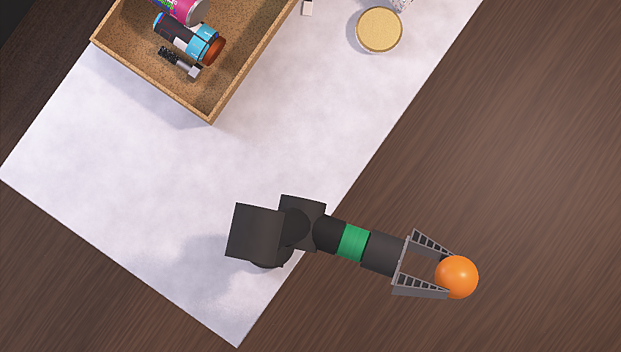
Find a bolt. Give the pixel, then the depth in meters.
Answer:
[181,64], 2.761 meters

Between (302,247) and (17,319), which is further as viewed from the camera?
(17,319)

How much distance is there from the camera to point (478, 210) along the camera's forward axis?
3590mm

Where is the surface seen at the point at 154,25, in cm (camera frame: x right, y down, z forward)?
(-27.9, -27.0, 273.8)

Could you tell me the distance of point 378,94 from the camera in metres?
2.786

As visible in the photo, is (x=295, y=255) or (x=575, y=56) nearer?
(x=295, y=255)

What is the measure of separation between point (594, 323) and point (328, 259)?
0.641 meters

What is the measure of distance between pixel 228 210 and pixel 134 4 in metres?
0.416

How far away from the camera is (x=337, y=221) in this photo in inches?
94.57

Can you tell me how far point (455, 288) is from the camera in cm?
236.9

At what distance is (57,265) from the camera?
358.1 cm

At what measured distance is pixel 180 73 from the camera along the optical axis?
9.138 feet

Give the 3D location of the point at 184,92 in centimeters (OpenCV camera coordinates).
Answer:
(-22.9, -15.2, 278.3)

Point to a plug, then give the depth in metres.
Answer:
(307, 8), 2.789 metres

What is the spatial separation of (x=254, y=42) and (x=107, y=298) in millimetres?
1021

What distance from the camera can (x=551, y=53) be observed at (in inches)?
142.24

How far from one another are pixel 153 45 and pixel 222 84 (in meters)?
0.146

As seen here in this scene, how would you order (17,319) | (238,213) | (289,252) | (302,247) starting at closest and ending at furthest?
(238,213) → (302,247) → (289,252) → (17,319)

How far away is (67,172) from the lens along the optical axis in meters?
2.777
